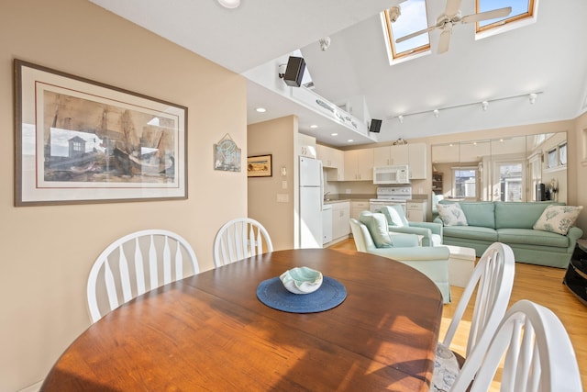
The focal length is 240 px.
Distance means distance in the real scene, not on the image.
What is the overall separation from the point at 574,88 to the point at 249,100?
481 cm

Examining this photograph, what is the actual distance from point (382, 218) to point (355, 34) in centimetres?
308

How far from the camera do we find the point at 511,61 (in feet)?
11.7

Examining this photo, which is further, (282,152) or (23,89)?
(282,152)

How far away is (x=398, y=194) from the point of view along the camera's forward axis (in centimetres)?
533

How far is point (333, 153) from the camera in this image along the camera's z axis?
5.48 meters

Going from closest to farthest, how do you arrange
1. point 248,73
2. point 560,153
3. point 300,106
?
point 248,73 < point 300,106 < point 560,153

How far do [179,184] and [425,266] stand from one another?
2.32 m

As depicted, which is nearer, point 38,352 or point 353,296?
point 353,296

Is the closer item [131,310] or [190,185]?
[131,310]

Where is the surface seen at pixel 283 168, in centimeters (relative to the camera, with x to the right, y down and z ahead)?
(-15, -42, 365)

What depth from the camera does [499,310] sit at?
0.73 metres

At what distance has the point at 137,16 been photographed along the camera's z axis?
1.64m

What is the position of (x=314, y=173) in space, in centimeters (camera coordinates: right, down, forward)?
(34, -38, 401)

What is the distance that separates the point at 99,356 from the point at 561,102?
602 cm

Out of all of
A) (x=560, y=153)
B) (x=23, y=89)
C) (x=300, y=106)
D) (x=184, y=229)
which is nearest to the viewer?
(x=23, y=89)

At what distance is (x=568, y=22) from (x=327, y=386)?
493 centimetres

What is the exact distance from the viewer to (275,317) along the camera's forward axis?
2.72 ft

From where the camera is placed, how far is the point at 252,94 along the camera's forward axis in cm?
281

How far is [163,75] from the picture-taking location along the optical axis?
1884 millimetres

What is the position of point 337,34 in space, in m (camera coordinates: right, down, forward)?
(0.71, -2.59, 3.88)

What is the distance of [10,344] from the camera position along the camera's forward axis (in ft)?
4.16

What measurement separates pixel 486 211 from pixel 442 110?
2.02 meters
